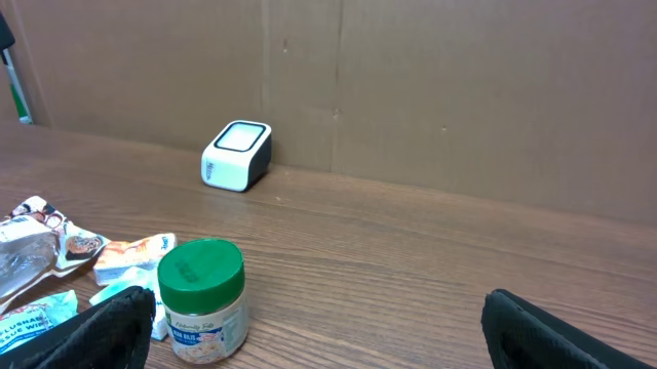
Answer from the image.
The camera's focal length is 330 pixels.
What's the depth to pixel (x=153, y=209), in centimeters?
49.2cm

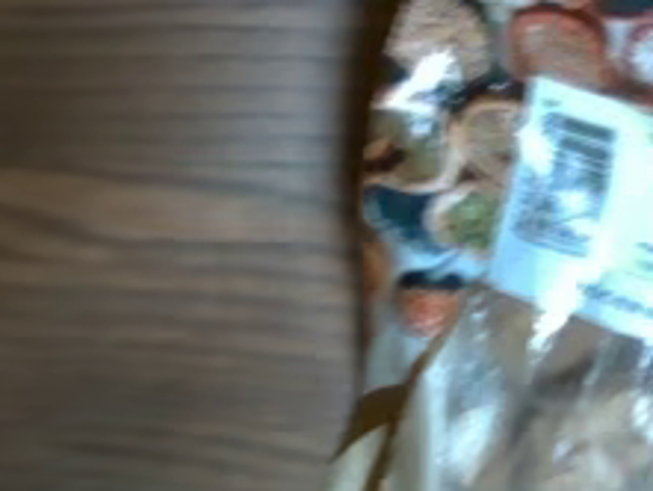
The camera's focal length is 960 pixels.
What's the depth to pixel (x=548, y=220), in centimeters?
16.8cm

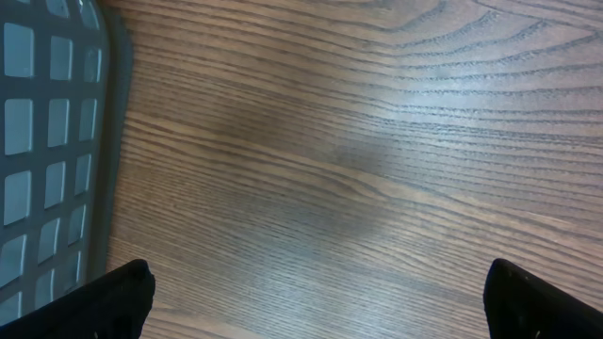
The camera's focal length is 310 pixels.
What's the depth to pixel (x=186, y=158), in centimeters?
24.1cm

